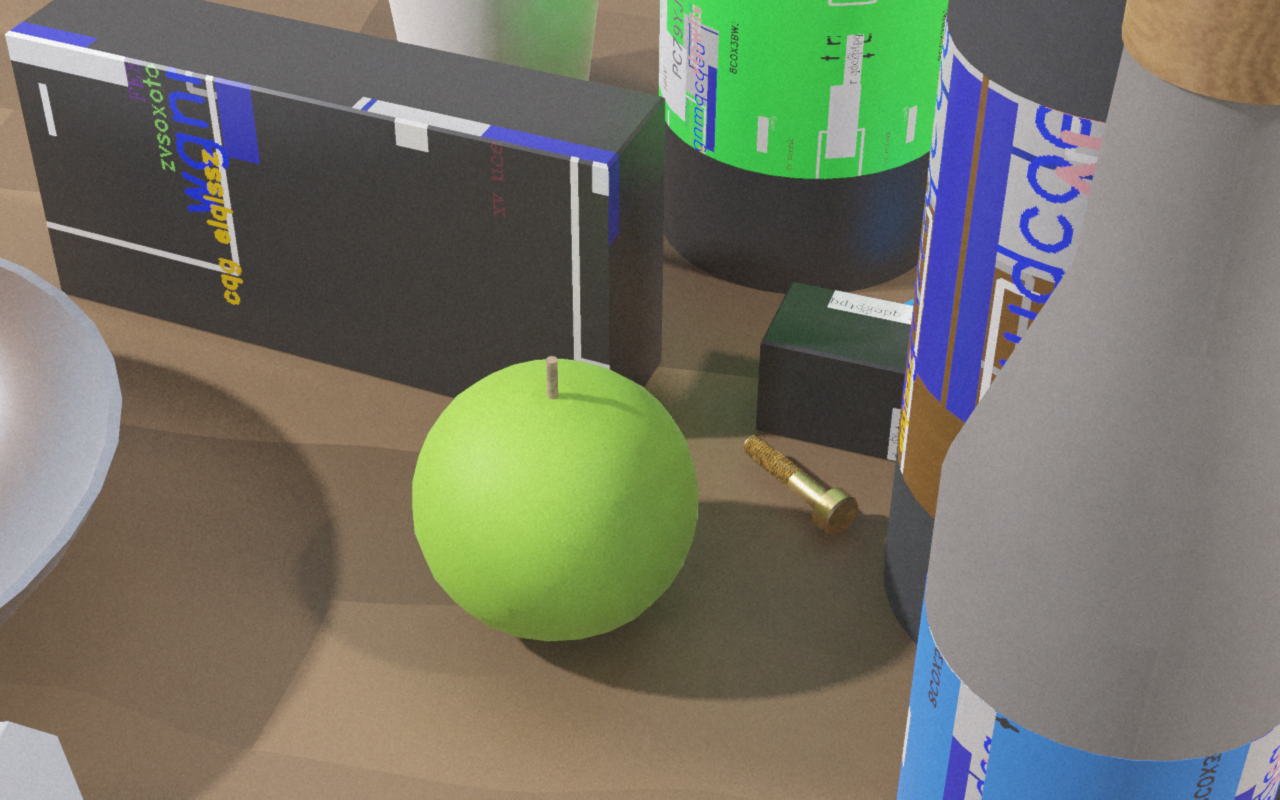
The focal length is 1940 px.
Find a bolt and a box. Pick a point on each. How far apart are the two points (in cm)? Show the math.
Bolt: at (823, 502), depth ≈ 48.1 cm
Box: at (344, 191), depth ≈ 50.0 cm
Gap in the image plane ≈ 14.5 cm
Depth gap = 50.0 − 48.1 = 1.9 cm
Distance = √(gap in the image plane² + depth gap²) = √(14.5² + 1.9²) = 14.6 cm
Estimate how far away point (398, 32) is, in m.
0.614
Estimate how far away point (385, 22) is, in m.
0.700
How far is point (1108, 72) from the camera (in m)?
0.346
